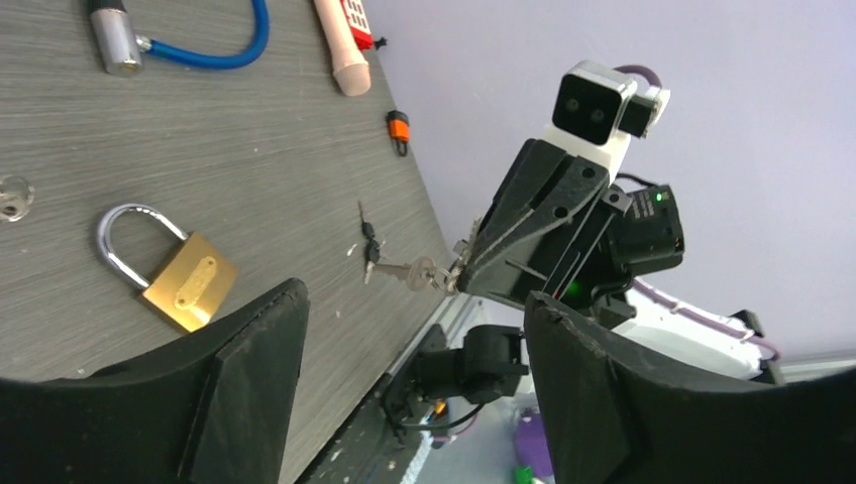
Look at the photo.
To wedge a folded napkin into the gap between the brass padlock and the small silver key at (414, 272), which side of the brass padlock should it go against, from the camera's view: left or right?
right

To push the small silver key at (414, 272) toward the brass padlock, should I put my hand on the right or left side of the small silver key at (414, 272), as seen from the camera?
right

